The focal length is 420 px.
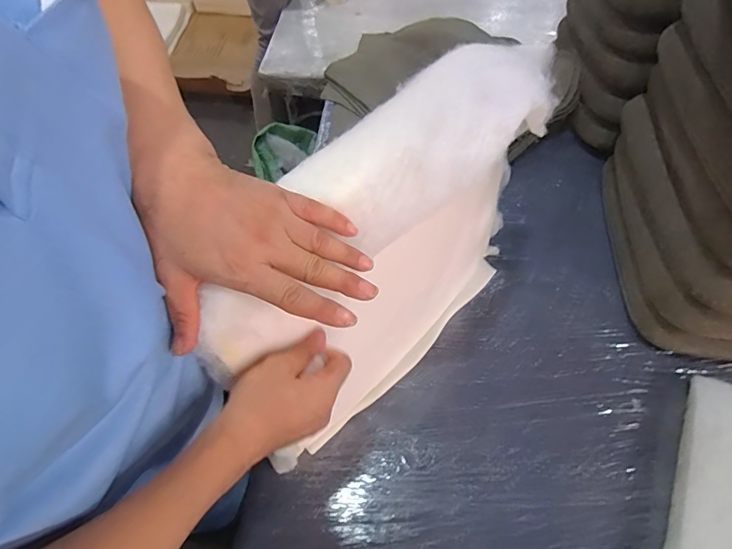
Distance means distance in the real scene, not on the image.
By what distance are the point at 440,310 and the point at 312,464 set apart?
31.0cm

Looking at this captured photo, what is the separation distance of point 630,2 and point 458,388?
0.762m

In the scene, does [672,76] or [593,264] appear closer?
[672,76]

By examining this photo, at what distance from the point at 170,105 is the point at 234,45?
2242 millimetres

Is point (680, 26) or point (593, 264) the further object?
point (593, 264)

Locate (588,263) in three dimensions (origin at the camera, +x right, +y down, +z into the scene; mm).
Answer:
(414, -20, 777)

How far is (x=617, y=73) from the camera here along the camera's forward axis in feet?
2.716

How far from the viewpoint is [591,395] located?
2.138 ft

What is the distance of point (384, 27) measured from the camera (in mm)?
1260

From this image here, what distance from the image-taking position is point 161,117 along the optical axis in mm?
308

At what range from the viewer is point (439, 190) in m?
0.363

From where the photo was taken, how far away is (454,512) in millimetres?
574

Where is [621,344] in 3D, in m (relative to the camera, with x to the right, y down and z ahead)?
(0.422, 0.116, 0.690)

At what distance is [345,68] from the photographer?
1085 mm

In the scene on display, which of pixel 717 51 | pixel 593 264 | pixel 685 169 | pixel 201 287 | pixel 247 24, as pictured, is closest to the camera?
pixel 201 287

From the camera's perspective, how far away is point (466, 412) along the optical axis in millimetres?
644

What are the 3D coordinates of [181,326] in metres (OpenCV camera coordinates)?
(-0.139, 0.039, 0.326)

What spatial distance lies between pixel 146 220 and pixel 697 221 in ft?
2.234

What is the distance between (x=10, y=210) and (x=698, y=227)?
0.735 meters

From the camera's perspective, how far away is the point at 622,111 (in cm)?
80.9

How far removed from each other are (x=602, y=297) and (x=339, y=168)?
59.1 cm

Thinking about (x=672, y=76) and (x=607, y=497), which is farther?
(x=672, y=76)

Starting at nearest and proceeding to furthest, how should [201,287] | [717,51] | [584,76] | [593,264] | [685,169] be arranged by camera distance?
[201,287] < [717,51] < [685,169] < [593,264] < [584,76]
